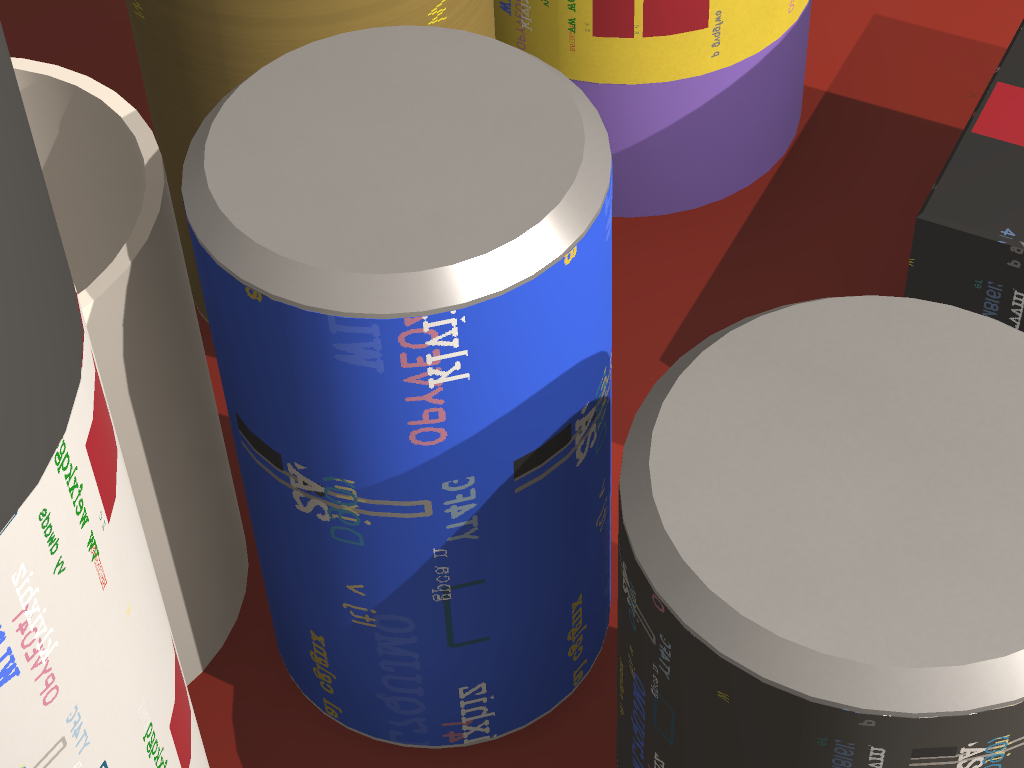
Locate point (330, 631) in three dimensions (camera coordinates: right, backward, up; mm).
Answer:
(-32, -341, -43)

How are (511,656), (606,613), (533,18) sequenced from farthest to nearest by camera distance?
(533,18) → (606,613) → (511,656)

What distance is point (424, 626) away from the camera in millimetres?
332

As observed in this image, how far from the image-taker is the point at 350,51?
0.312m

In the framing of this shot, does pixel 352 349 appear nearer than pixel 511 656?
Yes

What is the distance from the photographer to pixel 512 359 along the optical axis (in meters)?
0.291

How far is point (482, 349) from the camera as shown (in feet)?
0.939

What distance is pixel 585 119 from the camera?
29.9 cm

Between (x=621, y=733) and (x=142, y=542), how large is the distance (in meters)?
0.089

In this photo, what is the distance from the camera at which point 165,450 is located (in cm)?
33.7

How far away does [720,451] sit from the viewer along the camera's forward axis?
268mm

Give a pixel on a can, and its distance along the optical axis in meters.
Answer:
(417, 371), 0.286 meters

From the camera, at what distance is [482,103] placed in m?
0.302

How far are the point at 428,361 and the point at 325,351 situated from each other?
0.015m

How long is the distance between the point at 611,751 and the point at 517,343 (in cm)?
10.7

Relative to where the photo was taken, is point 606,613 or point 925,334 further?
point 606,613

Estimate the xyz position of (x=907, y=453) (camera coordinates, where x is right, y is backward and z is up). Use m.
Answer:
(0.054, -0.266, -0.009)

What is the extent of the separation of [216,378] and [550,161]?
0.160 m
